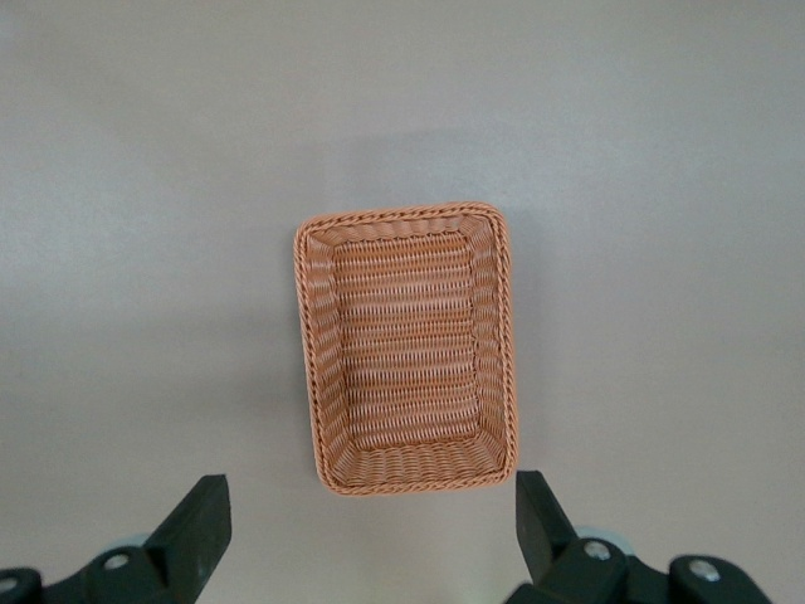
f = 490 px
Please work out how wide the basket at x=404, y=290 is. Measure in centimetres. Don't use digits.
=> twenty-four centimetres
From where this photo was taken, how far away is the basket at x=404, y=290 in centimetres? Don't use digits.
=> sixty-one centimetres
